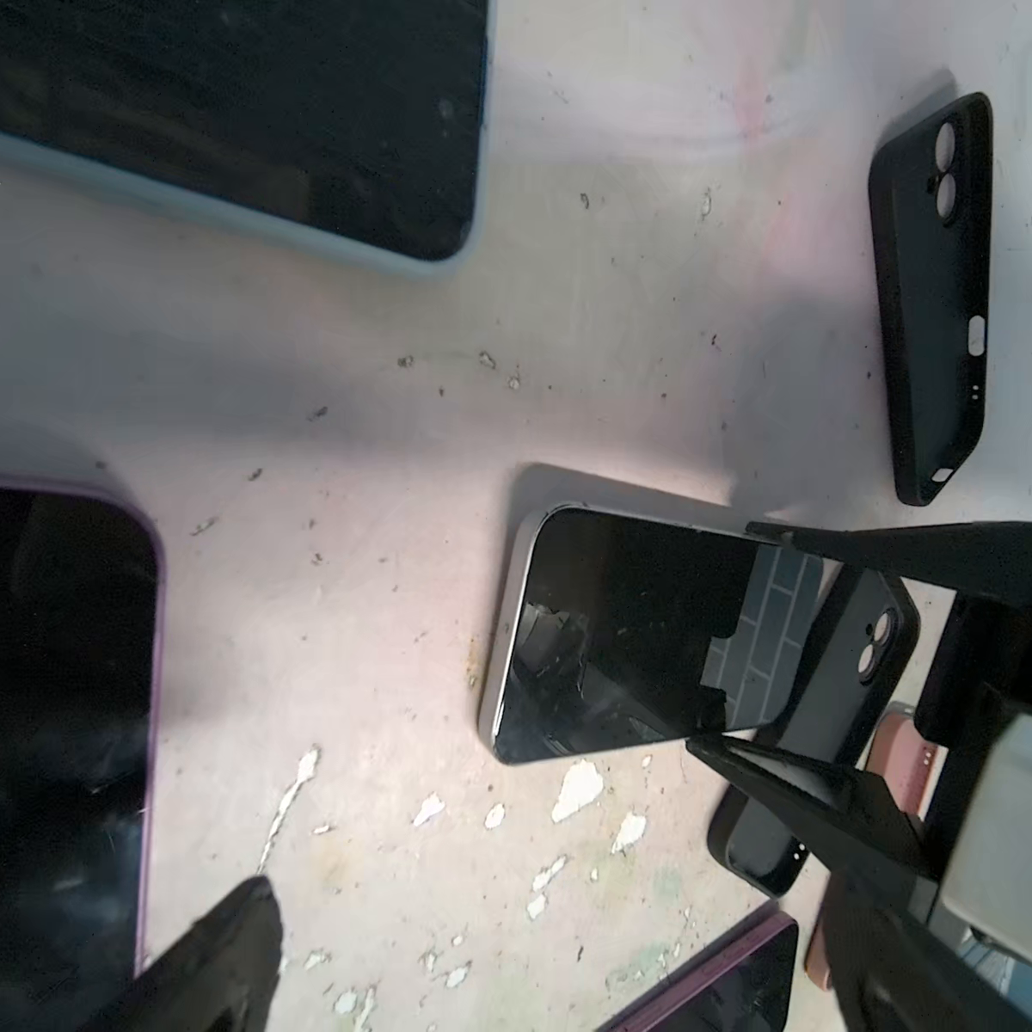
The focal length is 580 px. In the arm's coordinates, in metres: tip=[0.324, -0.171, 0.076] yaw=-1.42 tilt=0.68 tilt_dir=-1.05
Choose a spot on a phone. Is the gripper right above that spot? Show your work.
Phone: pixel (653, 625)
Where the gripper would land: (384, 729)
Gap right in the image: about 0.087 m
Gap up in the image: about 0.010 m
Image right, in the arm's axes = (cos(yaw), sin(yaw)) = (cos(-1.42), sin(-1.42)) = (0.150, -0.989)
Image up, in the arm's axes = (-sin(yaw), cos(yaw)) = (0.989, 0.150)
Move = gap right * image right + gap up * image up = 0.087 * (0.150, -0.989) + 0.010 * (0.989, 0.150) = (0.023, -0.085) m
Goal = tip + move = (0.324, -0.171) + (0.023, -0.085) = (0.347, -0.256) m
Length of the move = sqrt(0.023^2 + (-0.085)^2) = 0.088 m
Lined up (within 0.02 m)? 0.088 >= 0.02, so no
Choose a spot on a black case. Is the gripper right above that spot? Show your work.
Black case: pixel (928, 248)
Where the gripper would land: (384, 729)
Gap right in the image: about 0.243 m
Gap up in the image: about 0.138 m
Image right, in the arm's axes = (cos(yaw), sin(yaw)) = (cos(-1.42), sin(-1.42)) = (0.150, -0.989)
Image up, in the arm's axes = (-sin(yaw), cos(yaw)) = (0.989, 0.150)
Move = gap right * image right + gap up * image up = 0.243 * (0.150, -0.989) + 0.138 * (0.989, 0.150) = (0.173, -0.220) m
Goal = tip + move = (0.324, -0.171) + (0.173, -0.220) = (0.497, -0.391) m
Length of the move = sqrt(0.173^2 + (-0.220)^2) = 0.280 m
Lined up (within 0.02 m)? 0.280 >= 0.02, so no
